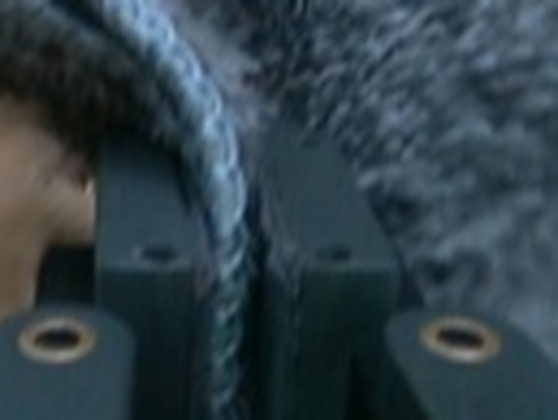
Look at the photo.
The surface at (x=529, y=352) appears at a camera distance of 0.079 m.
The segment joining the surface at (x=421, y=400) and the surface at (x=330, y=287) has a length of 0.016 m.
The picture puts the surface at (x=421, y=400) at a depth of 0.072 m.
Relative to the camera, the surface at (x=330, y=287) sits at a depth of 0.085 m.
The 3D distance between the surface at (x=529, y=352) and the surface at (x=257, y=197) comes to 0.033 m.
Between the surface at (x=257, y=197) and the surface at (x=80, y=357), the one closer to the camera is the surface at (x=80, y=357).
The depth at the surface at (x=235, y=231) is 0.096 m.
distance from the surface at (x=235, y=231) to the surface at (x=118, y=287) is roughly 0.016 m
